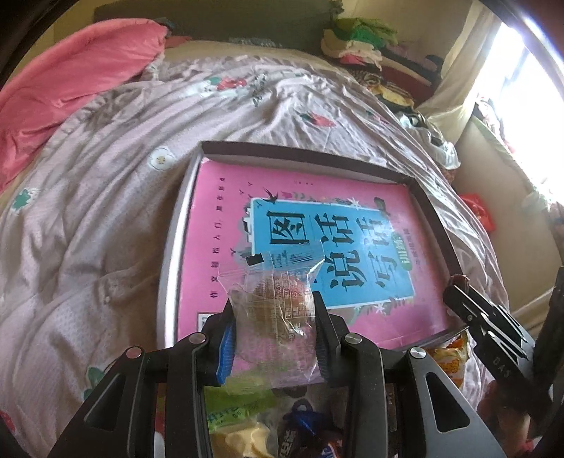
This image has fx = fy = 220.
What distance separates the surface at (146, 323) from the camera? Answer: 12.9 cm
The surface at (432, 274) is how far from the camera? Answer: 21.4 cm
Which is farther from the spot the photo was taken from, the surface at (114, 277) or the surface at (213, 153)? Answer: the surface at (213, 153)
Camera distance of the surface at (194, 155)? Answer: 19.8 cm
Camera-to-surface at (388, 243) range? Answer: 22.5 cm
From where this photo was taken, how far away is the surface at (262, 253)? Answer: 18.6 cm
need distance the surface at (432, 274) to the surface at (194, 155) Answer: 30.2 cm
